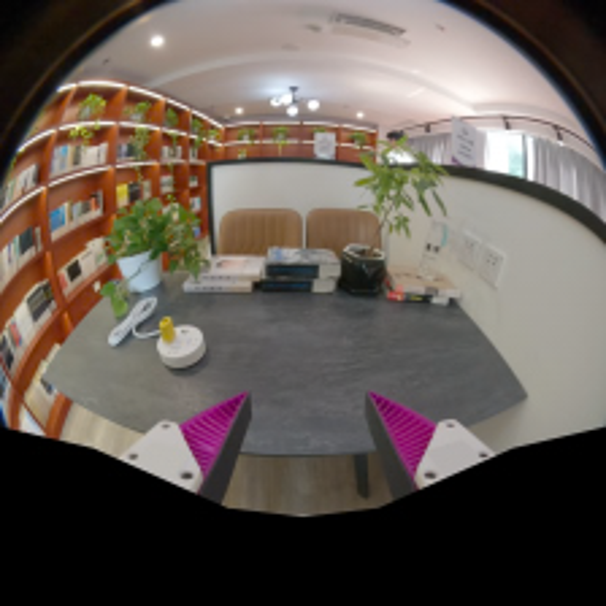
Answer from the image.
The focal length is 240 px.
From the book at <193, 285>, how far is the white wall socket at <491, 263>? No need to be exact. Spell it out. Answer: eight hundred thirty-eight millimetres
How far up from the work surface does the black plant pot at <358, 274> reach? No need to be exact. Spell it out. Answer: one hundred eleven millimetres
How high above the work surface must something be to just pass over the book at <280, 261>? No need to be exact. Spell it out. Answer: eighty-five millimetres
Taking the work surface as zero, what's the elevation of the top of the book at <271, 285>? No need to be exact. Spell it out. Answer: twenty-eight millimetres
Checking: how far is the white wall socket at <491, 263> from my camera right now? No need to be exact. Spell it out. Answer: four hundred seventy-four millimetres
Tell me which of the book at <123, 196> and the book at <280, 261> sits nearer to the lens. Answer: the book at <280, 261>
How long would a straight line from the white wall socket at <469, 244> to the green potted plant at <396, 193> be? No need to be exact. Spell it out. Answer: two hundred seventy-two millimetres
